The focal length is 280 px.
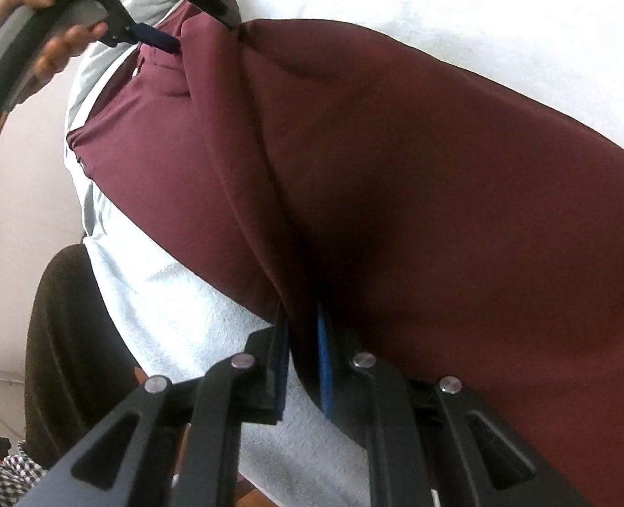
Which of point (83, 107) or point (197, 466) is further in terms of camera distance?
point (83, 107)

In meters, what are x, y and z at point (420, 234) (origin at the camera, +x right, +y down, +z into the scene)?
(0.048, -0.008, 0.119)

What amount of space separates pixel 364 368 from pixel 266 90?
0.528 ft

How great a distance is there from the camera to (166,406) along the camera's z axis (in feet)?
0.20

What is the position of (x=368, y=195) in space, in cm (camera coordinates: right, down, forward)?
(2.6, -2.6, 12.5)

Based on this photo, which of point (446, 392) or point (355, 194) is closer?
point (446, 392)

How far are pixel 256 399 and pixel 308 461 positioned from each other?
6.4 centimetres

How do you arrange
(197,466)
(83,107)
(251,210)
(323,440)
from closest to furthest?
(197,466) < (323,440) < (251,210) < (83,107)

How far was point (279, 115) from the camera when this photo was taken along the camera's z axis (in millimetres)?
150

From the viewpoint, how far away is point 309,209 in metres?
0.13

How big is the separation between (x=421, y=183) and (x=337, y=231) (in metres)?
0.04

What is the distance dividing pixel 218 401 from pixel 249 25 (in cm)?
25.8

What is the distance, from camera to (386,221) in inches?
4.86

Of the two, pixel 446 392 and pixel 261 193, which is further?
pixel 261 193

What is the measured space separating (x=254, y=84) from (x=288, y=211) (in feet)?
0.31

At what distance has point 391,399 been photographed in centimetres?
6.6

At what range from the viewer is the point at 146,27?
18.5cm

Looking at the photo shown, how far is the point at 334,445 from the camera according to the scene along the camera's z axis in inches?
4.03

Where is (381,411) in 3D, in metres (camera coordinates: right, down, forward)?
(0.018, 0.041, 0.063)

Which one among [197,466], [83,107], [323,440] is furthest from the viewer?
[83,107]

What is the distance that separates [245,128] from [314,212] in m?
0.07

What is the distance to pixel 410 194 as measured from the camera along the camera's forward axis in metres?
0.12

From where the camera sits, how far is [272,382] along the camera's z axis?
78 millimetres
